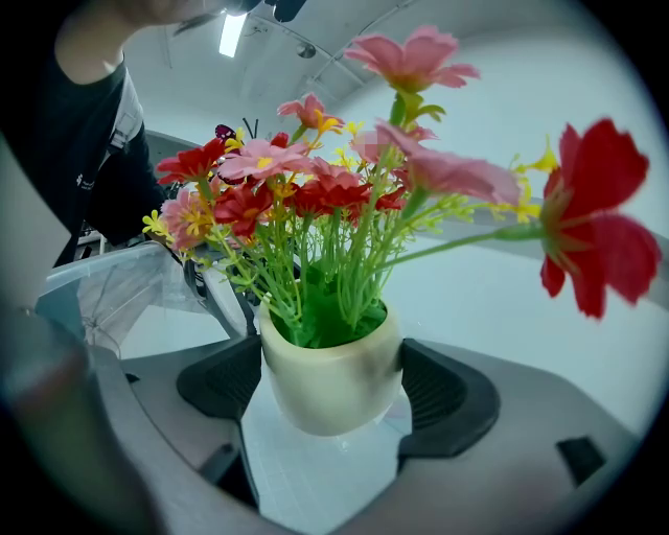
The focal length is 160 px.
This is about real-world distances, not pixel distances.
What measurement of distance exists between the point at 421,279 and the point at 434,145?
0.657 m

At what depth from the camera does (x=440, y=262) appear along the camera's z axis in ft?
2.086

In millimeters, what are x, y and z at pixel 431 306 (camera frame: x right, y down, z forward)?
(441, 198, 627)

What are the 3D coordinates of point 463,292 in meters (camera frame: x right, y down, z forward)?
(0.537, 0.122, 0.534)

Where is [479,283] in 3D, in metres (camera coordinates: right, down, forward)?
(0.581, 0.084, 0.491)

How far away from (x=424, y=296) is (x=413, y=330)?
0.171m

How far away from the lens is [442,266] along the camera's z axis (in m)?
0.626

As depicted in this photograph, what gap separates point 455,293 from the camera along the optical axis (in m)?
0.561

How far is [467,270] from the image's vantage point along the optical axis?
1.766ft

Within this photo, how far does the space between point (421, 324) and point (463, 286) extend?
24.7 centimetres

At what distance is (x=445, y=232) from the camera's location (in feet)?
2.093

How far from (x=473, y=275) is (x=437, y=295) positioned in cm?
17.3

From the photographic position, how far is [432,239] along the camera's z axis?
0.687 meters

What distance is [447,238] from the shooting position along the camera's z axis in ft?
2.057

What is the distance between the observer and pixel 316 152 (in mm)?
1652

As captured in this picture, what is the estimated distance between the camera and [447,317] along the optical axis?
560 mm

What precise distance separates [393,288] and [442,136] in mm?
817
